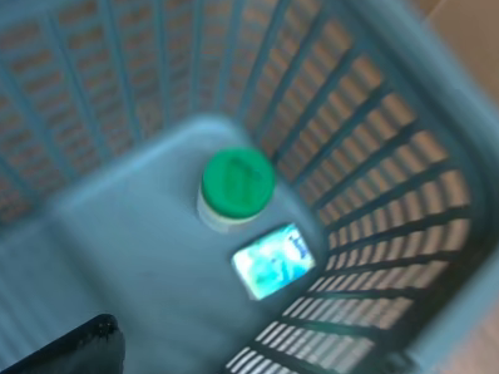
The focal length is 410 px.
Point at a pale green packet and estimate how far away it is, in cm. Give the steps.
Pixel: (272, 262)
Endpoints: (242, 279), (305, 243)
Apparent size = √((305 - 242)² + (279 - 243)²) = 73 px
Actual size ≈ 7.6 cm
Distance = focal length × actual size / apparent size = 410 × 7.6 / 73 = 42.7 cm
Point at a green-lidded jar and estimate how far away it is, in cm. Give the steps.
Pixel: (237, 187)
Endpoints: (202, 181), (269, 198)
Apparent size = √((269 - 202)² + (198 - 181)²) = 69 px
Actual size ≈ 6.3 cm
Distance = focal length × actual size / apparent size = 410 × 6.3 / 69 = 37.4 cm
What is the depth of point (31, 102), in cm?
28.6
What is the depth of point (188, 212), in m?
0.436
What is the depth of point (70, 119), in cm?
32.6
